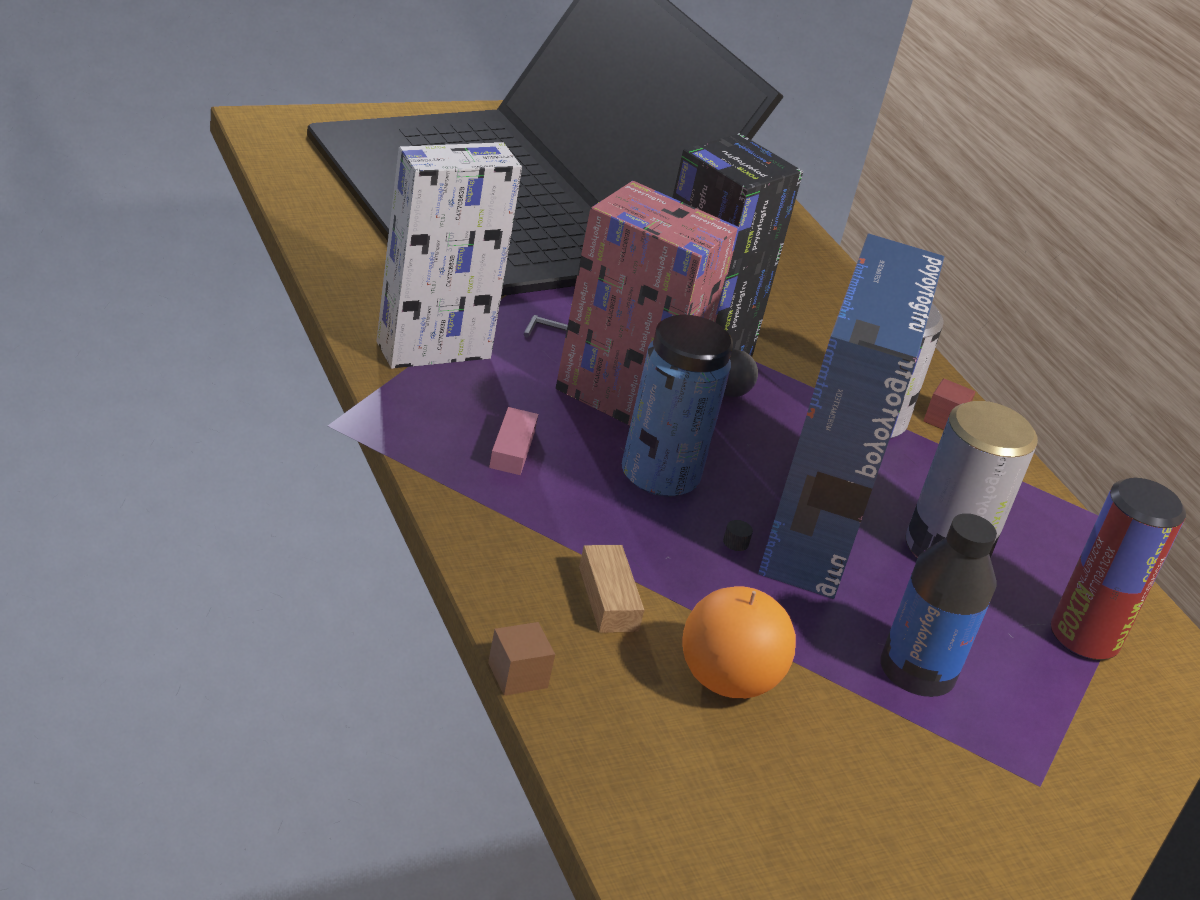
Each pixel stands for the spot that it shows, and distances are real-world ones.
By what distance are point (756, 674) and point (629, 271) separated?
35.4 cm

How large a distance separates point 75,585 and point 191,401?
458 mm

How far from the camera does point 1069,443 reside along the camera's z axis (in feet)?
5.83

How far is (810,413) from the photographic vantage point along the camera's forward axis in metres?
1.14

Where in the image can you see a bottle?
(942, 609)

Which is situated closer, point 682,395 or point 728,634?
point 728,634

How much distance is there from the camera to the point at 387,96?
3.63m

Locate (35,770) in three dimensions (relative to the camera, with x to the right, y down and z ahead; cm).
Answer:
(-67.9, 38.5, 201.5)

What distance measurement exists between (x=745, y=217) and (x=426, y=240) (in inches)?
9.94

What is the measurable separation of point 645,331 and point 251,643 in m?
1.13

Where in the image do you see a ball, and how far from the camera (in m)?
[741,374], 1.386 m

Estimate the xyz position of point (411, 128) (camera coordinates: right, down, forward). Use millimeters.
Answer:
(-188, -321, 1675)

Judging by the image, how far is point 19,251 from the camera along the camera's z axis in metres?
2.90

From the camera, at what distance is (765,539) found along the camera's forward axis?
1.26 metres

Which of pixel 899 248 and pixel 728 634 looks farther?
pixel 899 248

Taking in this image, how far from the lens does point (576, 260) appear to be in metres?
1.52

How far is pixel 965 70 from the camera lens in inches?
73.53

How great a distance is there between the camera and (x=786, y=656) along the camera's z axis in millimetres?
1093

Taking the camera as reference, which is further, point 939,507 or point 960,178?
point 960,178
